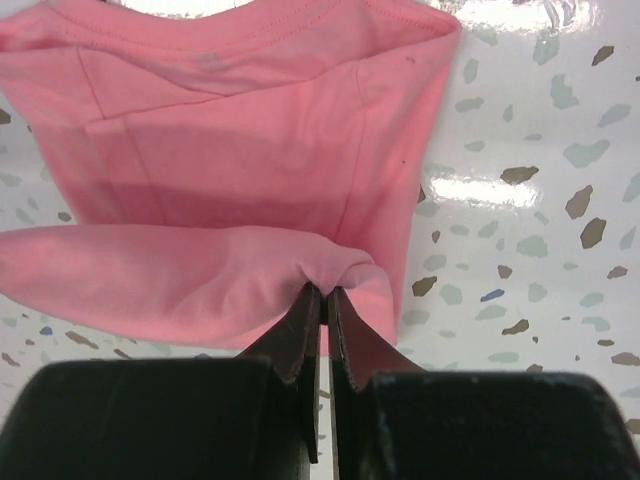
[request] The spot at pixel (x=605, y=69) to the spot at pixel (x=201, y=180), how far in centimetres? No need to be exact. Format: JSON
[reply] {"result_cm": 23}
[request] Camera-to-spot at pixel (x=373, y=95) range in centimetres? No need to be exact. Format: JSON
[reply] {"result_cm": 20}
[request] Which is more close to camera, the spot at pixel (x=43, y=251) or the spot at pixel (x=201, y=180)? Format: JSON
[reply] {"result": "spot at pixel (x=43, y=251)"}
